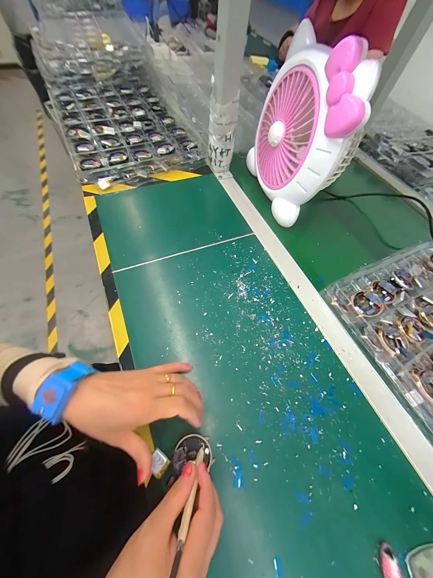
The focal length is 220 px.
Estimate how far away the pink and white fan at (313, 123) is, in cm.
41.5
